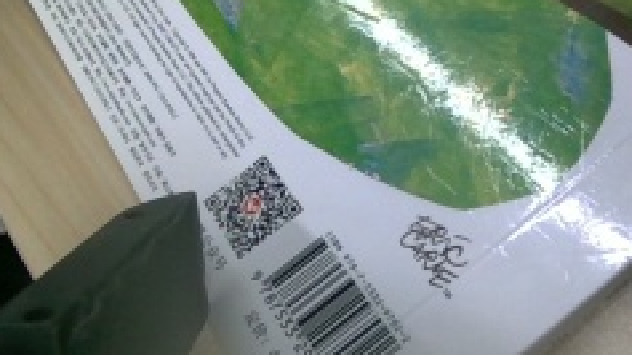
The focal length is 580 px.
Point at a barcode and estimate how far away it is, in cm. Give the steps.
Pixel: (342, 329)
Endpoints: (305, 334), (361, 294)
Apparent span = sqrt((361 - 305)^2 + (334 - 294)^2) = 69 px
True span ≈ 1.1 cm
Distance = focal length * true span / apparent span = 580 * 1.1 / 69 = 9.2 cm
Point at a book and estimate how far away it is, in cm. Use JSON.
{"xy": [452, 68], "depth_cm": 10.5}
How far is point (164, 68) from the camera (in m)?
0.133
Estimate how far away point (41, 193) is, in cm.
14.3
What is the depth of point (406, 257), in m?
0.091
